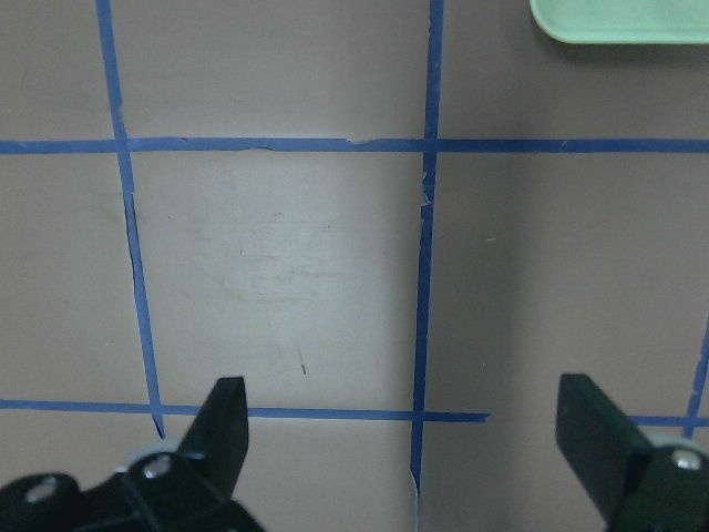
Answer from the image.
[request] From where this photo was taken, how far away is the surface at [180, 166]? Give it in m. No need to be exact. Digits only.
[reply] 0.41
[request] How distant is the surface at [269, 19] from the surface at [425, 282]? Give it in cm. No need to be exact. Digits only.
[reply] 23
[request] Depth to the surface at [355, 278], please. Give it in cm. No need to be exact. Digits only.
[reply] 43
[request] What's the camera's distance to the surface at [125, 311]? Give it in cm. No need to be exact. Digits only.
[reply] 44
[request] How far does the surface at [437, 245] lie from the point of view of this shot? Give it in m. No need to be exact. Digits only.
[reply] 0.42
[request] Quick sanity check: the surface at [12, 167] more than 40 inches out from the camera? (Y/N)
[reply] N.
